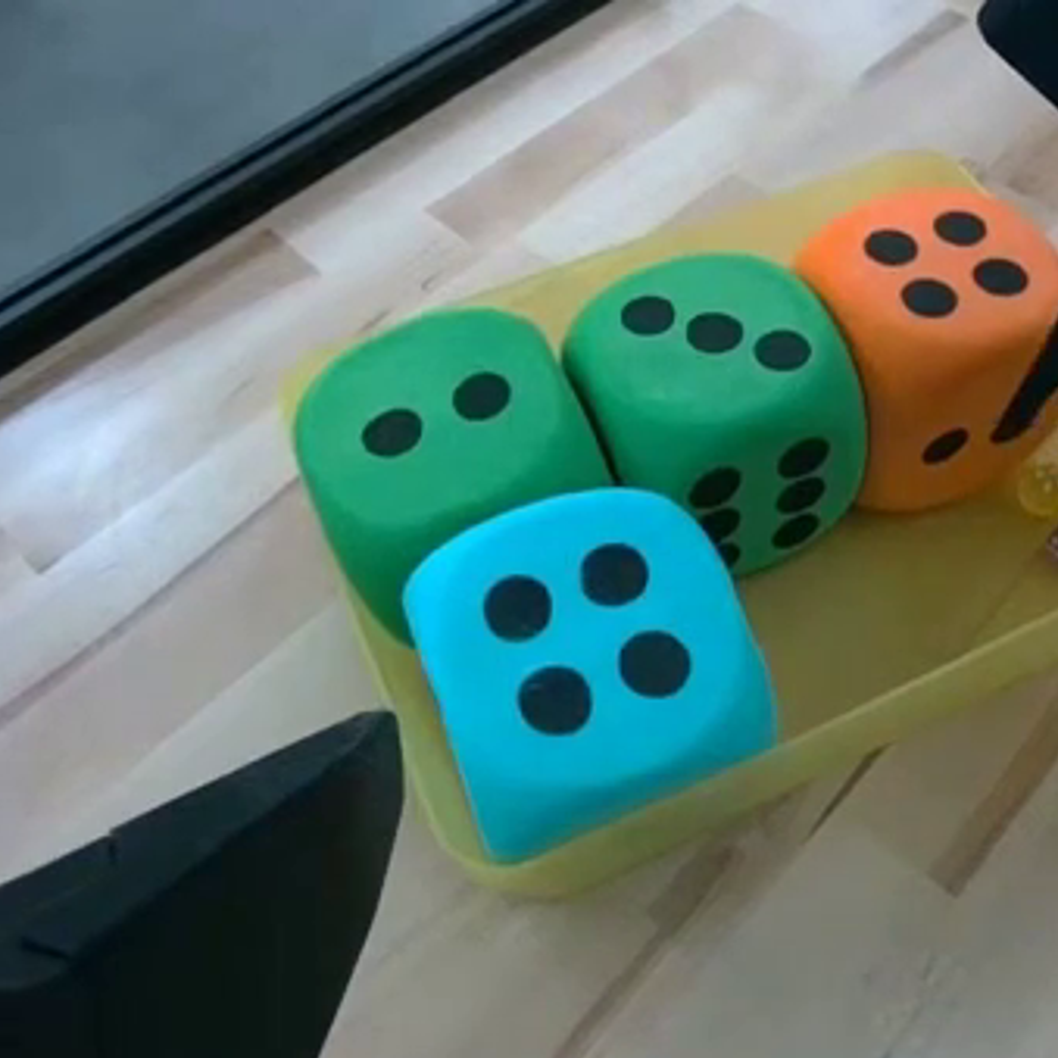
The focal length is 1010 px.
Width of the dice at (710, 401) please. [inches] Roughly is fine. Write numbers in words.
three inches
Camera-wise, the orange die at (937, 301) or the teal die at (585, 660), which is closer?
the teal die
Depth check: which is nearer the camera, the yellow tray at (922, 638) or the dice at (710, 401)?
the dice
